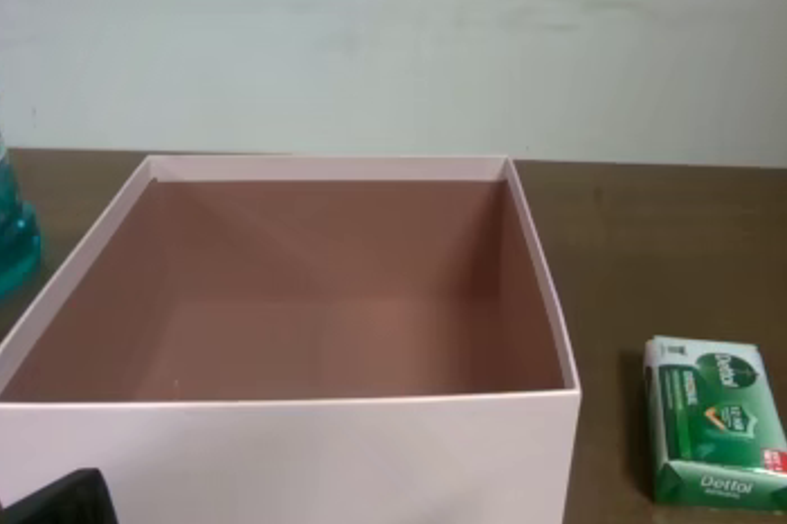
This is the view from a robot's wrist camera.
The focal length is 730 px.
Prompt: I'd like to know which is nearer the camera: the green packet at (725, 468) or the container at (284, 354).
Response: In the depth comparison of the green packet at (725, 468) and the container at (284, 354), the closer one is the green packet.

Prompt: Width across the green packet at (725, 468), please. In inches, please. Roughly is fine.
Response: The green packet at (725, 468) has a width of 2 inches.

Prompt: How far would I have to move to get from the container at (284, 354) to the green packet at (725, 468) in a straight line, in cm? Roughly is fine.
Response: From the container at (284, 354) to the green packet at (725, 468) it is 23 centimeters.

